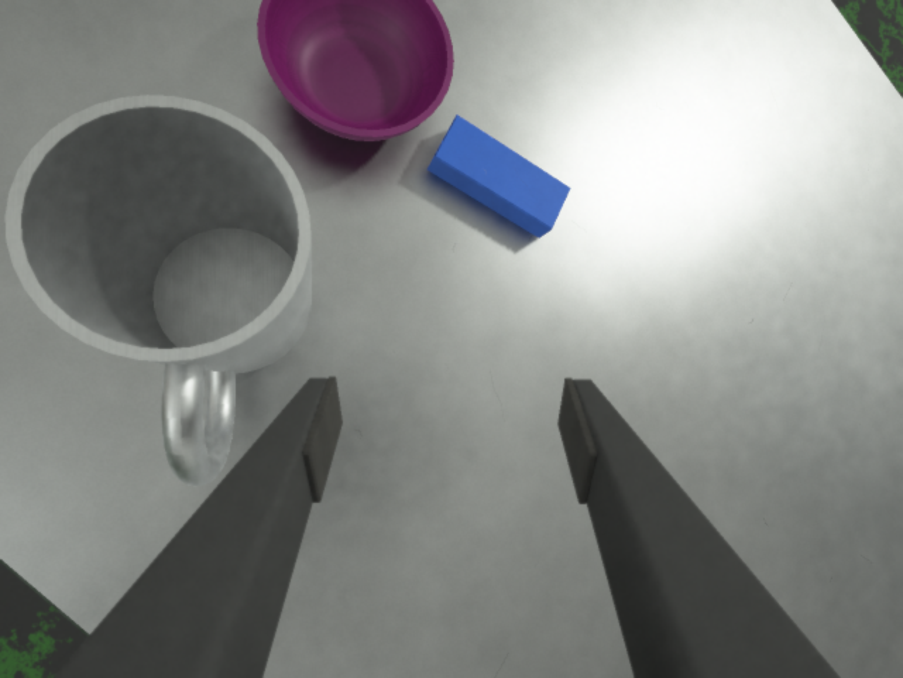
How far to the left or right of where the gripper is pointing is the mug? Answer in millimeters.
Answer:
left 118
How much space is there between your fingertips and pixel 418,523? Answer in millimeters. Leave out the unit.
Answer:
109
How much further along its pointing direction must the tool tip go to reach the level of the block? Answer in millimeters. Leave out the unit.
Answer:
132
